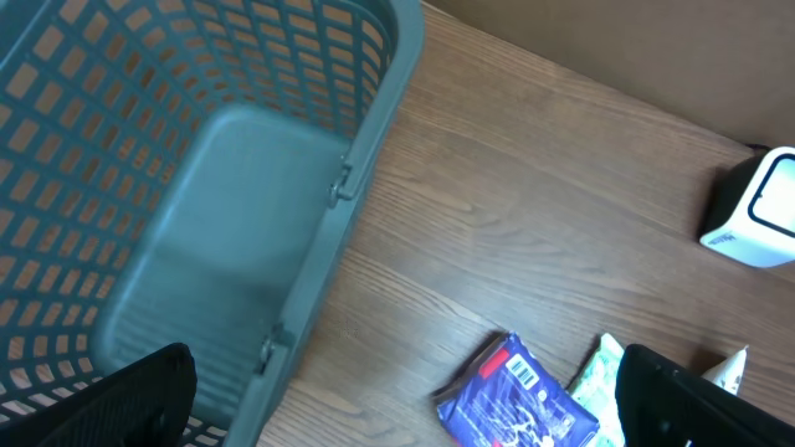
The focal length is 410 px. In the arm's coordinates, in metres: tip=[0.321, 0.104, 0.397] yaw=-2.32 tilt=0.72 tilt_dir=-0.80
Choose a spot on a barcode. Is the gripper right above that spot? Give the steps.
Barcode: pixel (519, 368)
Spot straight below the gripper: (384, 340)
Gap right in the picture ≈ 0.142 m
Gap up in the picture ≈ -0.026 m
Picture right, in the arm's axes = (cos(yaw), sin(yaw)) = (cos(-2.32), sin(-2.32)) = (-0.681, -0.732)
Picture up, in the arm's axes = (-sin(yaw), cos(yaw)) = (0.732, -0.681)
Move = gap right * picture right + gap up * picture up = 0.142 * (-0.681, -0.732) + (-0.026) * (0.732, -0.681) = (-0.116, -0.086) m
Target = tip + move = (0.321, 0.104) + (-0.116, -0.086) = (0.205, 0.018) m
Distance to move = sqrt((-0.116)^2 + (-0.086)^2) = 0.144 m
Lined up (within 0.02 m)? 0.144 >= 0.02, so no
